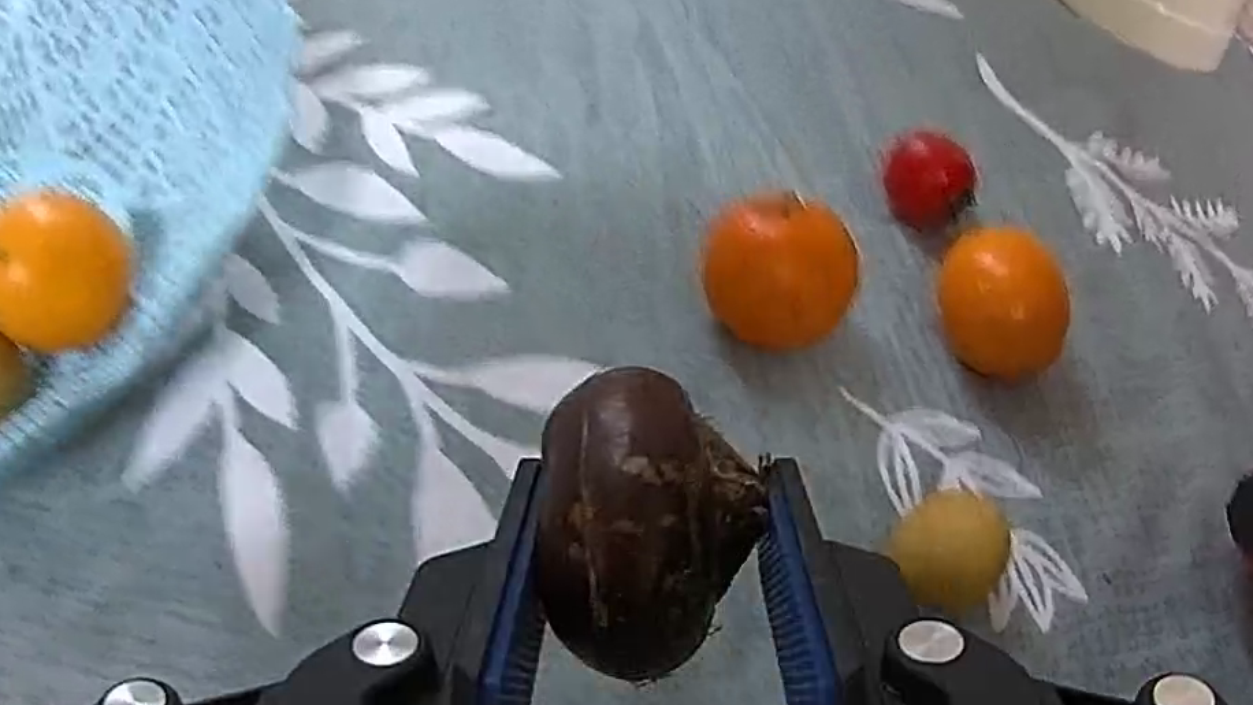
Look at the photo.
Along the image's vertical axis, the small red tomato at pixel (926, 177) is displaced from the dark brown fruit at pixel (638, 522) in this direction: up.
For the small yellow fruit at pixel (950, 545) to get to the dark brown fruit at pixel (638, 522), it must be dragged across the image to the left.
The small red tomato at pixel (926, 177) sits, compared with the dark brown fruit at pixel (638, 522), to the right in the photo.
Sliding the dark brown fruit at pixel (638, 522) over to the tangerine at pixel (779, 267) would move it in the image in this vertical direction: up.
